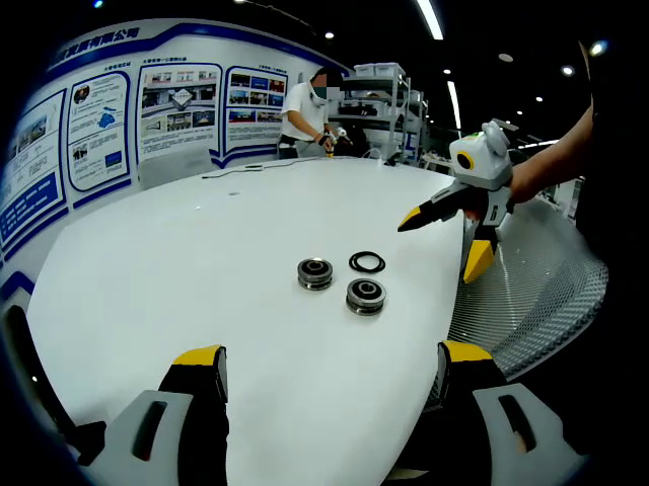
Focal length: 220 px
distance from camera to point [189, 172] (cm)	91.2
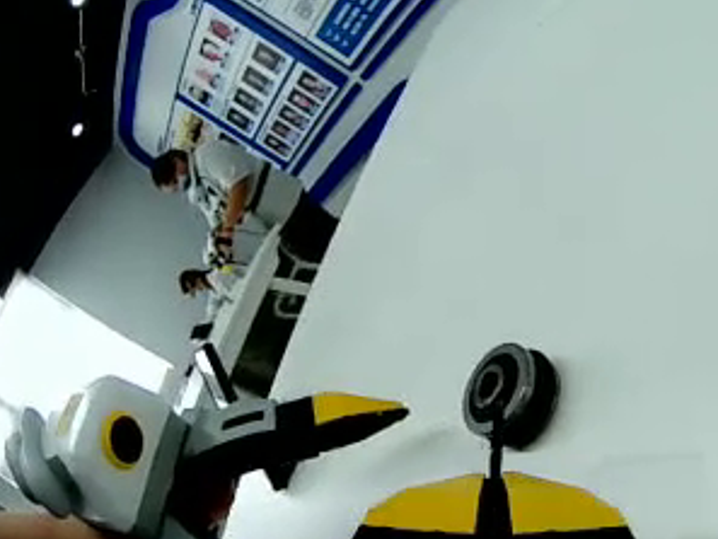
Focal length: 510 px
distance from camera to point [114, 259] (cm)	444.5
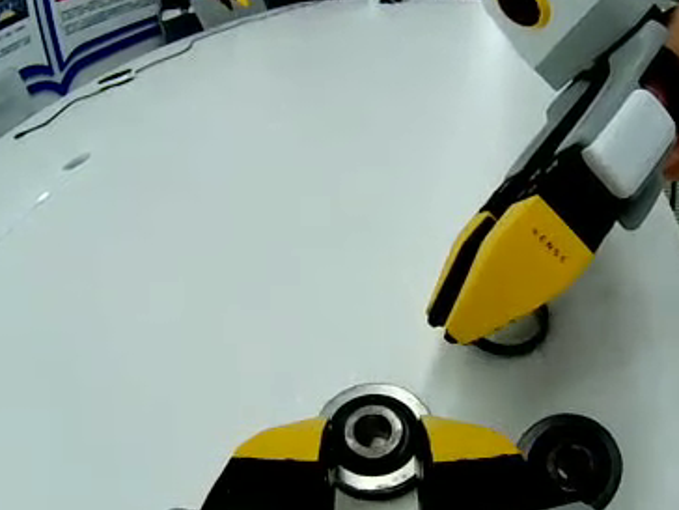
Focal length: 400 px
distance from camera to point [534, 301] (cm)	11.4
